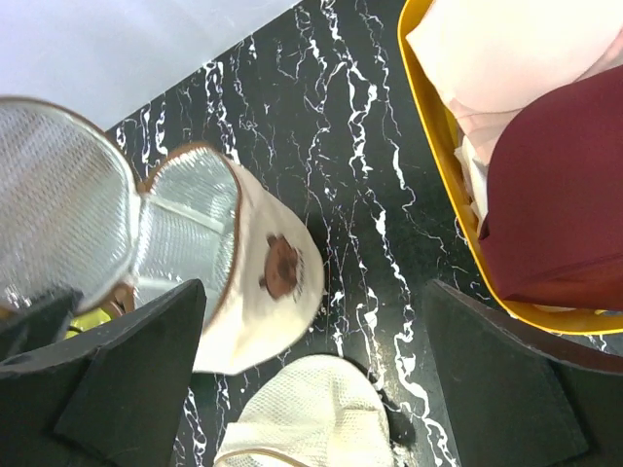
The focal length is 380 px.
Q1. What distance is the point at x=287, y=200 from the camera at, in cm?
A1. 50.8 centimetres.

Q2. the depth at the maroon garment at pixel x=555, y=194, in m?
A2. 0.233 metres.

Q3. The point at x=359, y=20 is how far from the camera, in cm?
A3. 48.4 centimetres.

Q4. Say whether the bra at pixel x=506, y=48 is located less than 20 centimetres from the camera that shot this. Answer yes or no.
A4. No.

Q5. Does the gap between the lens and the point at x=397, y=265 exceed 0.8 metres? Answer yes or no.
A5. No.

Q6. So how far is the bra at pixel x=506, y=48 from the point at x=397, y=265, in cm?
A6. 23.1 centimetres.

